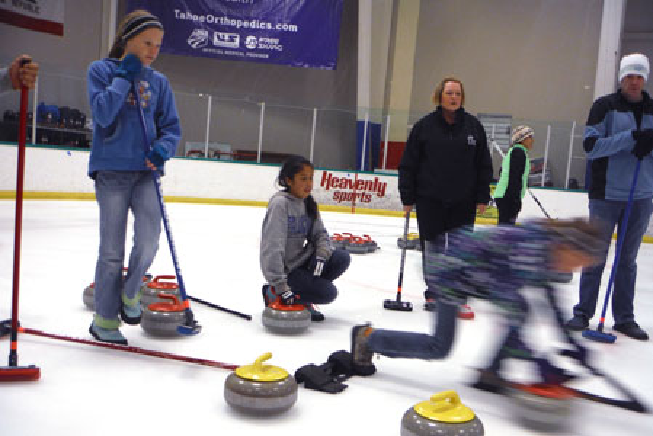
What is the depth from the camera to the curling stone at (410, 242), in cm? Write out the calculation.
Edge pixels: (396, 241), (419, 241)
Physical size parallel to the image plane ≈ 22.7 cm
Size in pixels = 419 - 396 = 23 px
Focal length ≈ 610 px
Distance = focal length · physical size / size in pixels = 610 · 22.7 / 23 = 602.0 cm
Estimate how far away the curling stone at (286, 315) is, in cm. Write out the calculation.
Edge pixels: (261, 315), (311, 315)
Physical size parallel to the image plane ≈ 21.1 cm
Size in pixels = 311 - 261 = 50 px
Distance = focal length · physical size / size in pixels = 610 · 21.1 / 50 = 257.4 cm
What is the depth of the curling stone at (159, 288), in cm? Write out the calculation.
Edge pixels: (140, 295), (179, 287)
Physical size parallel to the image plane ≈ 17.7 cm
Size in pixels = √((179 - 140)² + (295 - 287)²) = 40 px
Distance = focal length · physical size / size in pixels = 610 · 17.7 / 40 = 269.9 cm
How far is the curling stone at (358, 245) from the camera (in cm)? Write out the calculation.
Edge pixels: (345, 244), (368, 244)
Physical size parallel to the image plane ≈ 20.1 cm
Size in pixels = 368 - 345 = 23 px
Distance = focal length · physical size / size in pixels = 610 · 20.1 / 23 = 533.1 cm
